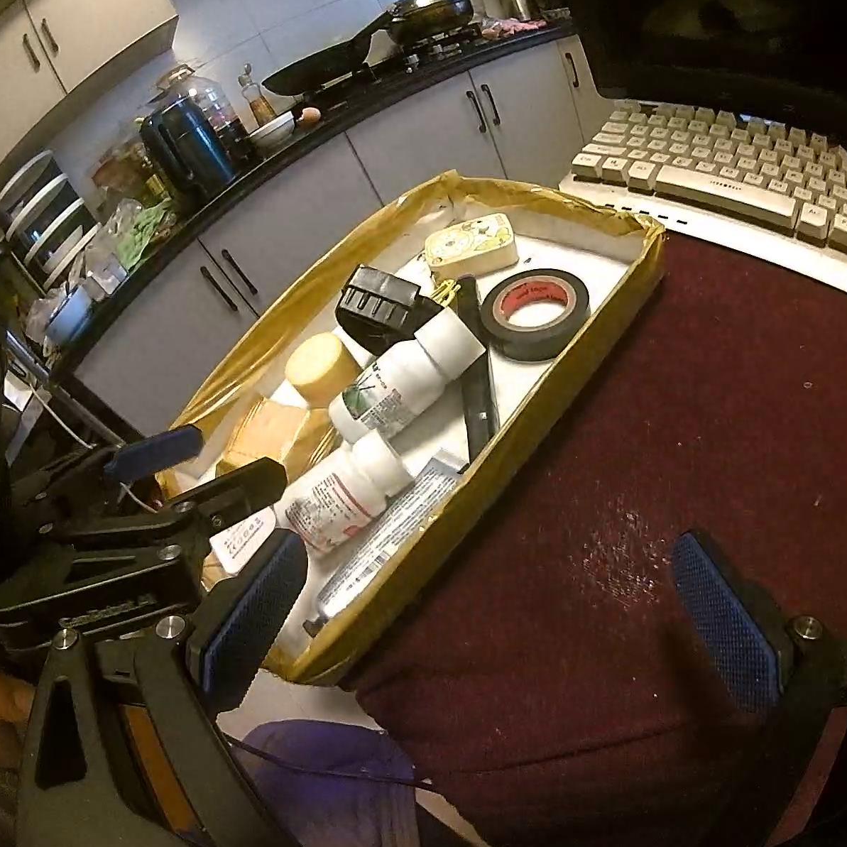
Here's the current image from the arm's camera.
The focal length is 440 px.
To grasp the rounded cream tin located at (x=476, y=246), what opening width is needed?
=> 0.060 m
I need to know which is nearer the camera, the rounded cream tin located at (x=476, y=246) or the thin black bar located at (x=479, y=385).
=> the thin black bar
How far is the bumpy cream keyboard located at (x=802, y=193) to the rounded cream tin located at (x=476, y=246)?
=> 0.229 m
